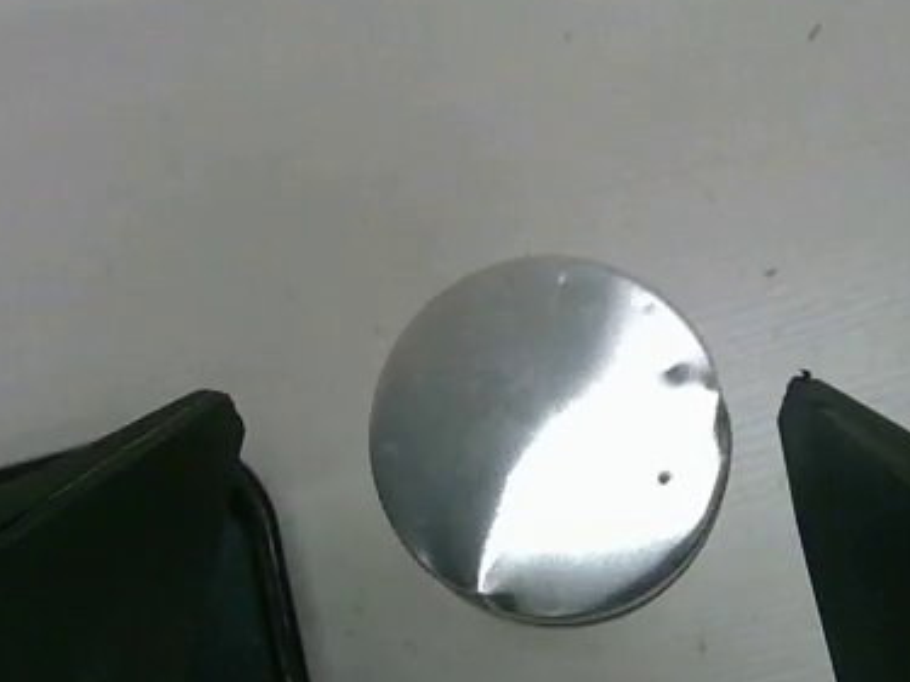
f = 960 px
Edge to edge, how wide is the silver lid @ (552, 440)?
6.0 centimetres.
